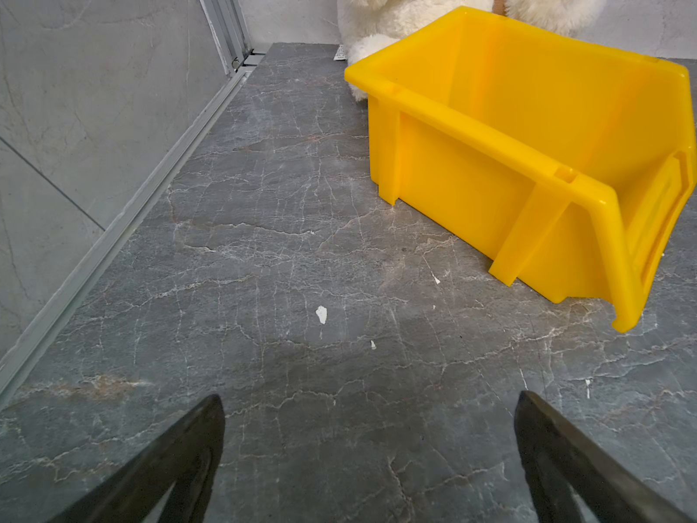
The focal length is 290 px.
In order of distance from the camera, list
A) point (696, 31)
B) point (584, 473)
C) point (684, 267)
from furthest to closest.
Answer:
point (696, 31), point (684, 267), point (584, 473)

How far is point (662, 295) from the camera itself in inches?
6.05

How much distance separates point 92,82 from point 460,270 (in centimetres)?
31.9

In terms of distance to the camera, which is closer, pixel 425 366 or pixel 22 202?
pixel 425 366

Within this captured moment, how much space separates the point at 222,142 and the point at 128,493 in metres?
0.274

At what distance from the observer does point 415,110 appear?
0.137 meters

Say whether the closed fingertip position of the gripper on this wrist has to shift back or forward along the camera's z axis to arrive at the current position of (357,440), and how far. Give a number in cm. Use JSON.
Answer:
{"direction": "forward", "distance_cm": 4.0}

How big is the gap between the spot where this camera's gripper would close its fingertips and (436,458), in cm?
5.6

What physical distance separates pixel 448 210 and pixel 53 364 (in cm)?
23.8

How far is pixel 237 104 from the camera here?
32.1 cm

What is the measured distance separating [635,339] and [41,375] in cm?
31.8

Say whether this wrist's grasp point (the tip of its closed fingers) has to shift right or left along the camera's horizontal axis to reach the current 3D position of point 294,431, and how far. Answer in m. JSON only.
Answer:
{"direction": "left", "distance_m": 0.032}

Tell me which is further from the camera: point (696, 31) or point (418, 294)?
point (696, 31)

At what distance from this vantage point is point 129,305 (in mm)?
192

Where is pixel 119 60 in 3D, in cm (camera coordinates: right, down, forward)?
(-19.8, -16.4, 26.6)

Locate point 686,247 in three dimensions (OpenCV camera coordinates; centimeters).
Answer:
(21.3, -0.8, 16.7)

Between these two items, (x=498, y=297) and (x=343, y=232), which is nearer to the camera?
(x=498, y=297)

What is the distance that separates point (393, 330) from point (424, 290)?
3.0 cm

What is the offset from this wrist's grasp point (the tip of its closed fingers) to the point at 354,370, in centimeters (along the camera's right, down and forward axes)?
(-0.4, 0.4, 5.7)

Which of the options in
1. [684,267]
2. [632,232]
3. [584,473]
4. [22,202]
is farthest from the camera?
[22,202]

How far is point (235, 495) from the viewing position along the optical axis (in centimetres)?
13.1

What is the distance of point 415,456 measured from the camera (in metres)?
0.130

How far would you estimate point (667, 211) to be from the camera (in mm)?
143

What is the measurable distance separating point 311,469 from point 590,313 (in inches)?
6.41

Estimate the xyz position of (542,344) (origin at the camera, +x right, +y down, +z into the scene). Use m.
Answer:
(0.103, 0.041, 0.147)

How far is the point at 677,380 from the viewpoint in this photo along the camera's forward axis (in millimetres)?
132

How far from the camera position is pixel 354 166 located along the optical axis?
23.8 cm
